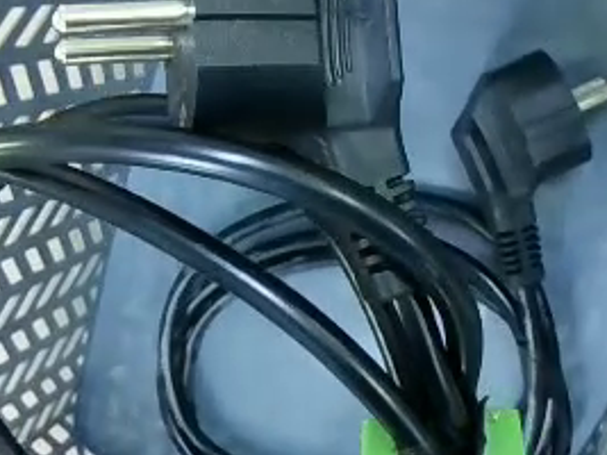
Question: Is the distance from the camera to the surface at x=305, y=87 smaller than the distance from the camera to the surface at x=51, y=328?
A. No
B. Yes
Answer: B

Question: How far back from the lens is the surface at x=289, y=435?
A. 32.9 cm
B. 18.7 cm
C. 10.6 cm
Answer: A

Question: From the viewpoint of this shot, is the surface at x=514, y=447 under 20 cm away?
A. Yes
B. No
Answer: A

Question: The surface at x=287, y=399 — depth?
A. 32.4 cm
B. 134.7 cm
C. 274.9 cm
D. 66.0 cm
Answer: A

